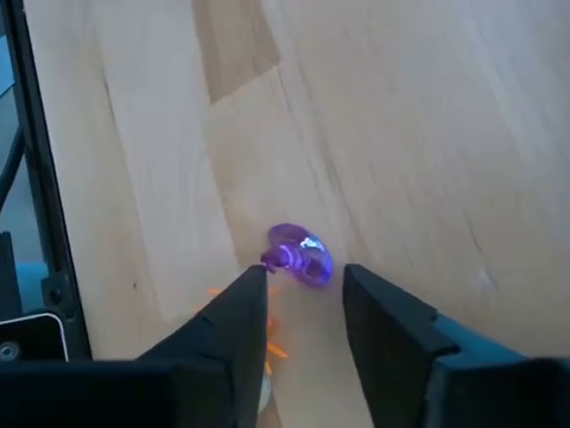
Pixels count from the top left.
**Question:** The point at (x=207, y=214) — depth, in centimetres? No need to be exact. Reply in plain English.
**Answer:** Roughly 14 centimetres.

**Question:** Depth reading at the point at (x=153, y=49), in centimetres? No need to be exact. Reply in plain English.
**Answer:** The point at (x=153, y=49) sits about 16 centimetres away.

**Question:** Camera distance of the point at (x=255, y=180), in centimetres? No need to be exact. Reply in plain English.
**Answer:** 13 centimetres or so.

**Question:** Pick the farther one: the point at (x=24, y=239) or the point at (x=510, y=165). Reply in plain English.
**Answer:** Looks like the point at (x=24, y=239).

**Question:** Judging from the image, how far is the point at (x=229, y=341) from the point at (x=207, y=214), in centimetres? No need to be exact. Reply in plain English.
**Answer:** About 8 centimetres apart.

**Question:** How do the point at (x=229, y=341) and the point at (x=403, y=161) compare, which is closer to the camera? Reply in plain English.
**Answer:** Looks like the point at (x=229, y=341).

